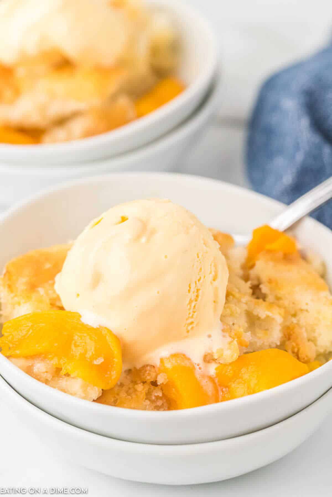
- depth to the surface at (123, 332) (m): 0.335
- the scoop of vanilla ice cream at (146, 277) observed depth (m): 0.336
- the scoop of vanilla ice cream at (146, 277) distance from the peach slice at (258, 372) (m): 0.051
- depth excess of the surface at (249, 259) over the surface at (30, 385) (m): 0.072
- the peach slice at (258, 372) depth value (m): 0.330
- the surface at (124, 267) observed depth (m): 0.336
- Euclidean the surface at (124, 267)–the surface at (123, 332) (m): 0.023
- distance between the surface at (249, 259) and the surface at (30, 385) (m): 0.115
